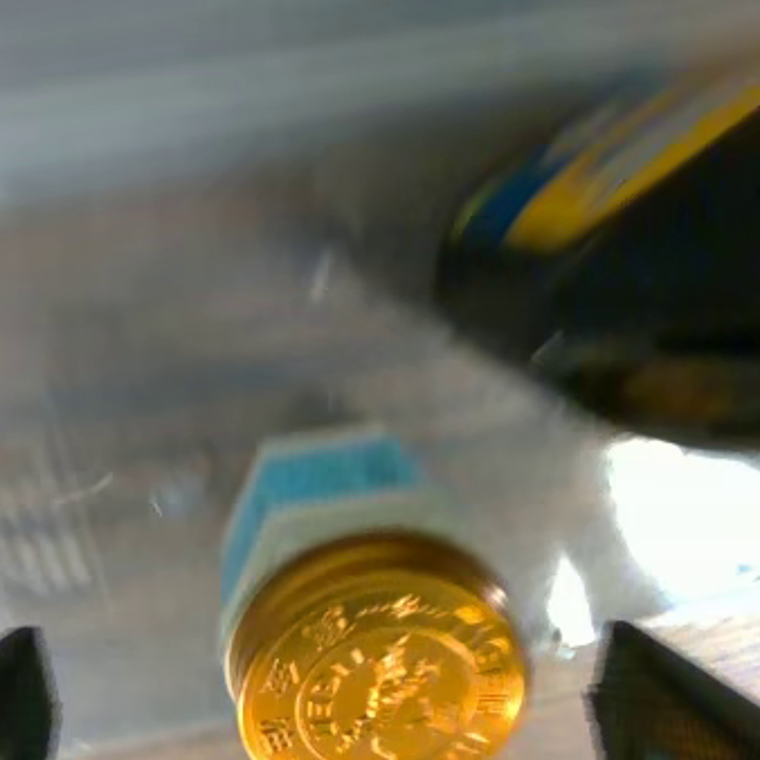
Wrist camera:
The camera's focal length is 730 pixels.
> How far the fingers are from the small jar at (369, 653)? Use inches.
0.3 in
